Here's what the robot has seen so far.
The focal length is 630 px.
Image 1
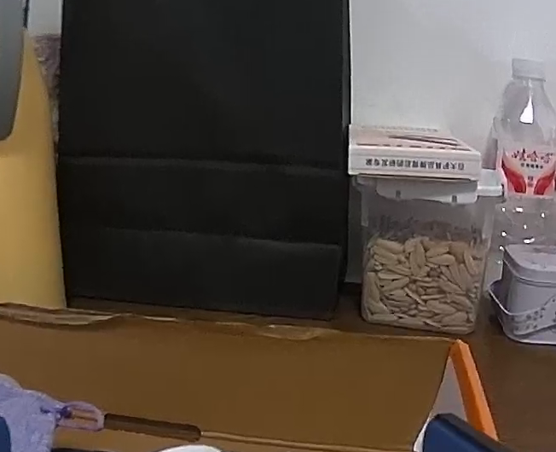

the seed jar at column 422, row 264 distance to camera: 19.3in
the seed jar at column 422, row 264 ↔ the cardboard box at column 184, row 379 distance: 9.1in
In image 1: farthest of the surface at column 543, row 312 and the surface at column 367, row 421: the surface at column 543, row 312
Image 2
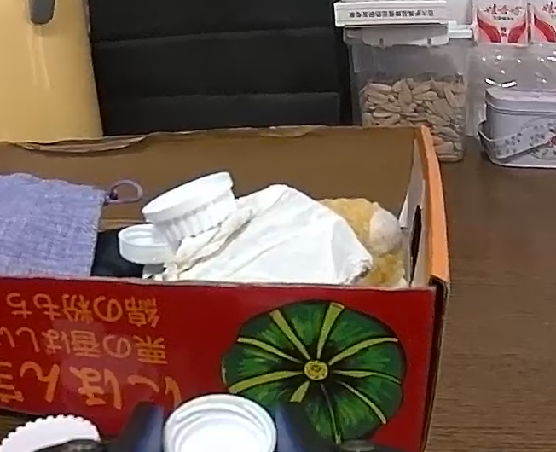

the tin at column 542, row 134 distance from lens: 21.2in
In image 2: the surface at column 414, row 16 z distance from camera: 20.2in
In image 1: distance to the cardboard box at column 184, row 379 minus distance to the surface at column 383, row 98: -10.3in
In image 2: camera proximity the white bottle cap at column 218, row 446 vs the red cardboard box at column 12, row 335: the white bottle cap
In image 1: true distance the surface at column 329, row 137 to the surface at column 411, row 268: 4.8in
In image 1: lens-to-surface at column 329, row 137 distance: 19.5in
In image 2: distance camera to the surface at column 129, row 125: 25.5in
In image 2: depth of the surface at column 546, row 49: 23.2in
